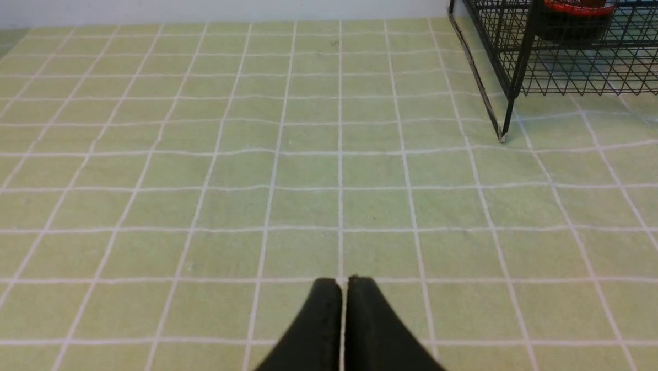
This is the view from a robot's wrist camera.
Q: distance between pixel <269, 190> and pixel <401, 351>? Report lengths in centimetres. About 26.5cm.
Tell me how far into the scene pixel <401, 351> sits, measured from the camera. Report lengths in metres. About 0.082m.
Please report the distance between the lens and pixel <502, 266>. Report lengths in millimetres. About 291mm.
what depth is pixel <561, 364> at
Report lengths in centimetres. About 24.7cm.
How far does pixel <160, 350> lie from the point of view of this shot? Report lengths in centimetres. About 25.4cm.
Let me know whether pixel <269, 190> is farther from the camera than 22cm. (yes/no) Yes.
